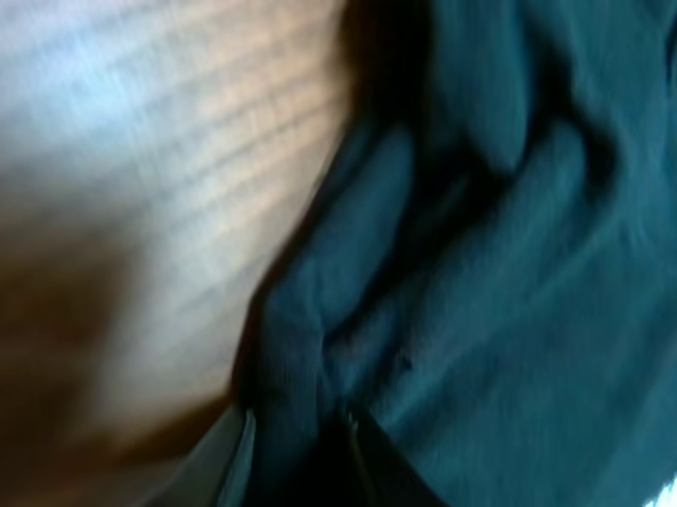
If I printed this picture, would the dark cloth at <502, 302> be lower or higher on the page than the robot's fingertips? In the picture, the dark cloth at <502, 302> appears higher than the robot's fingertips.
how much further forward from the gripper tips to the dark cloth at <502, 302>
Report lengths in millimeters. That'd be 42 millimeters.
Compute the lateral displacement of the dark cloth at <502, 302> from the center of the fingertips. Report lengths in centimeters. Around 5.9 centimeters right.
